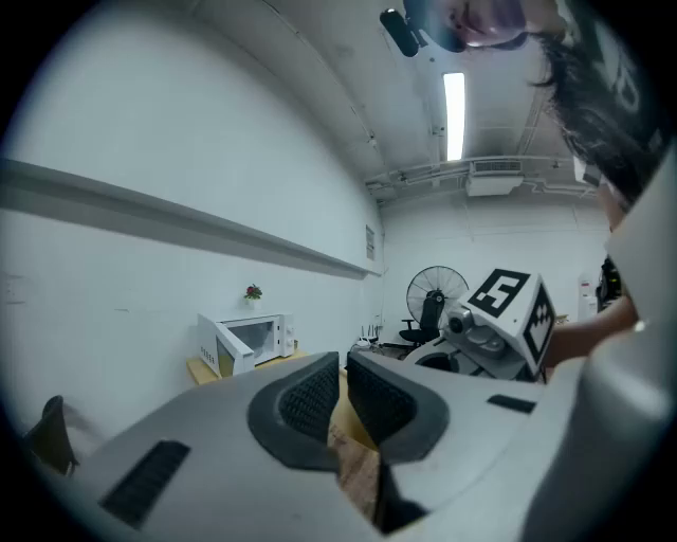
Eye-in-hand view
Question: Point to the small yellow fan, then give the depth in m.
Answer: I can't see the small yellow fan here.

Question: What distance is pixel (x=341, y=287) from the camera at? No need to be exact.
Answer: 2.1m

